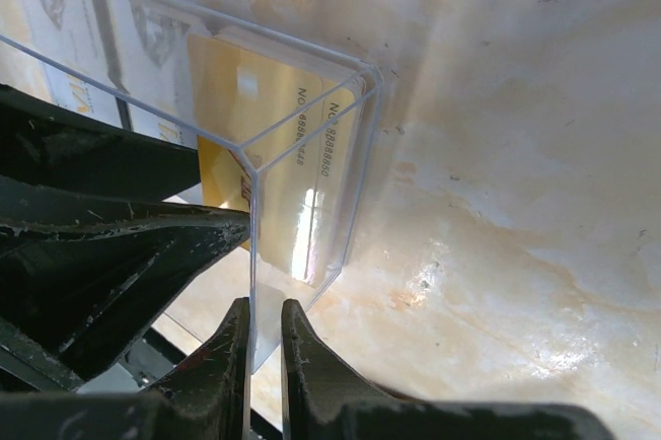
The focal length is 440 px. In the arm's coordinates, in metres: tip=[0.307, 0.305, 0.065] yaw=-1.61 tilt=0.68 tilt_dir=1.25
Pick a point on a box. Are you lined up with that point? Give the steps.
Box: at (174, 71)
Spot straight below the gripper: (327, 252)
Offset right in the image ≈ -0.072 m
Offset up in the image ≈ 0.055 m
Image right, in the arm's axes = (cos(yaw), sin(yaw)) = (cos(-1.61), sin(-1.61)) = (-0.039, -0.999)
Image up, in the arm's axes = (-sin(yaw), cos(yaw)) = (0.999, -0.039)
Move = offset right × image right + offset up × image up = -0.072 × (-0.039, -0.999) + 0.055 × (0.999, -0.039) = (0.058, 0.070) m
Target = tip + move = (0.307, 0.305) + (0.058, 0.070) = (0.365, 0.375) m
Length of the move = √(0.058² + 0.070²) = 0.091 m
Lined up (within 0.02 m)? 0.091 ≥ 0.02, so no
